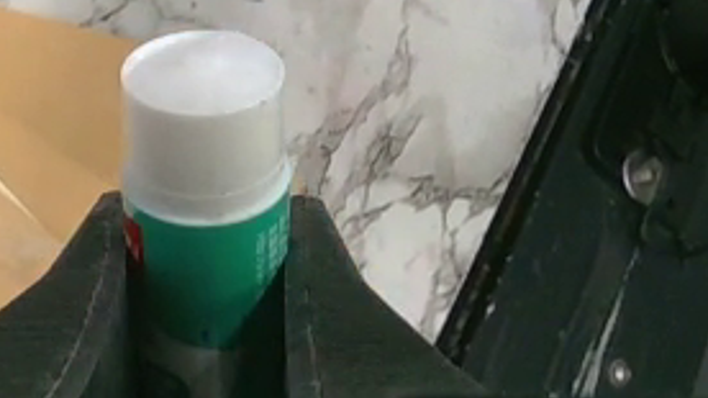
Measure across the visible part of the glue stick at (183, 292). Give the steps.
True size ≈ 1.5 cm
Opposite edges: (131, 294), (277, 291)
Apparent size = √((277 - 131)² + (294 - 291)²) = 146 px
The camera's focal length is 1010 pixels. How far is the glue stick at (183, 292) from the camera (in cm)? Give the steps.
Depth = focal length · true size / apparent size = 1010 · 1.5 / 146 = 10.4 cm
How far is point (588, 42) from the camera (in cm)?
51.5
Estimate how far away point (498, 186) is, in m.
0.460
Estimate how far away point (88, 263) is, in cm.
11.0
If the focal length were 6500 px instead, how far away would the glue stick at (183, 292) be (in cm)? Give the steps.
Depth = focal length · true size / apparent size = 6500 · 1.5 / 146 = 66.8 cm
